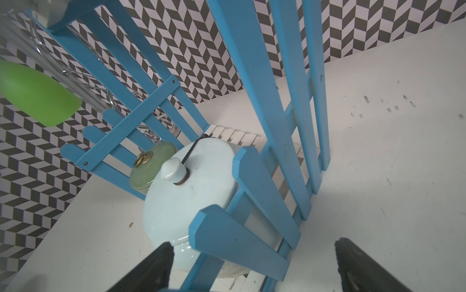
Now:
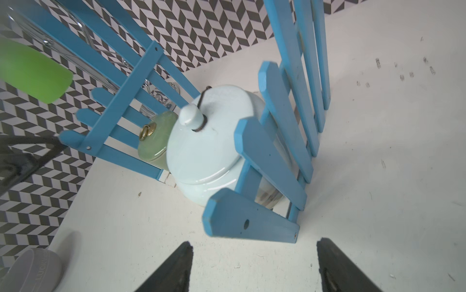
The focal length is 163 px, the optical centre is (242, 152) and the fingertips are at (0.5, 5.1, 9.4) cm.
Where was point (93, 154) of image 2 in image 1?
[88, 170]
